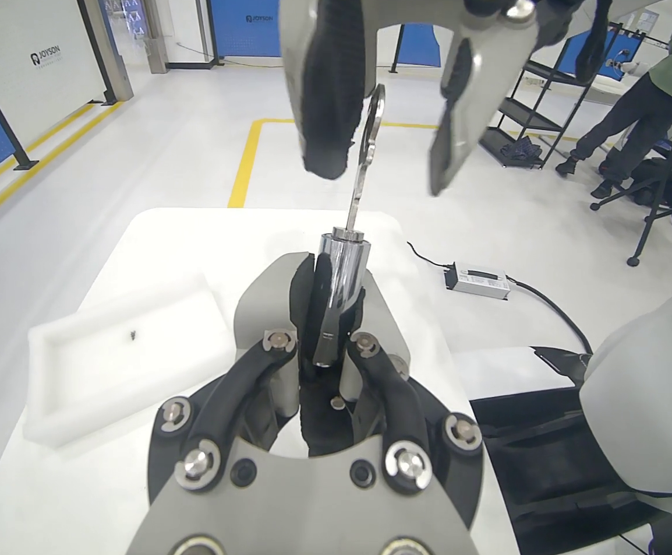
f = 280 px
How far does the camera sit from point <558, 148>? (in m) Round it.
2.9
the depth at point <422, 169>? (in m) Round it.
2.3
What's the camera's distance to point <516, 520>? (in m) Round it.
0.6
Need depth of point <41, 113> from the camera. (in m) Round it.
1.9
What's the distance from my viewpoint to point <8, 337>? (in m) Round it.
0.9
Identify the one closer to the camera: point <204, 446> or point <416, 82>.
point <204, 446>
